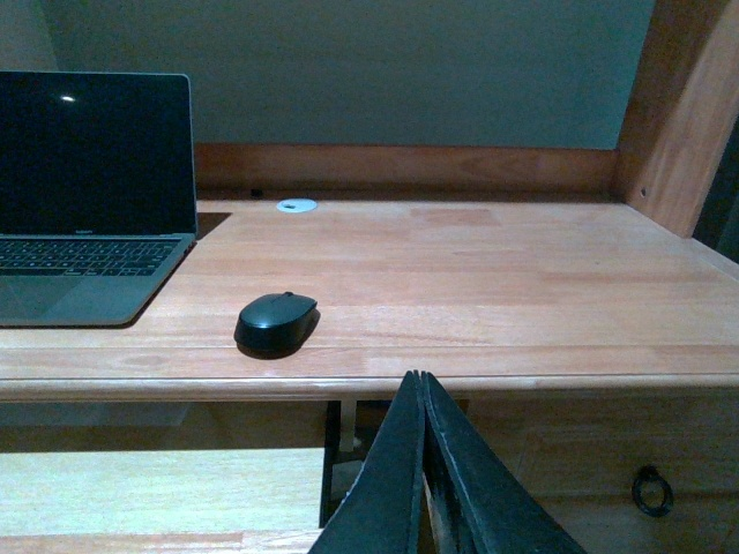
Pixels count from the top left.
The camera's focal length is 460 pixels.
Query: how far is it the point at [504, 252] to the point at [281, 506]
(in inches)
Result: 15.3
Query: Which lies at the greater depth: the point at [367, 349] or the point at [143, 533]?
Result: point at [367, 349]
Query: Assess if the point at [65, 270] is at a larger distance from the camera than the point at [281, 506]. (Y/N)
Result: Y
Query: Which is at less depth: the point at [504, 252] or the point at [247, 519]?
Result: point at [247, 519]
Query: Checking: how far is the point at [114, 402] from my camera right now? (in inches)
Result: 14.0
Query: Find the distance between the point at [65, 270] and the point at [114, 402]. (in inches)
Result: 8.5
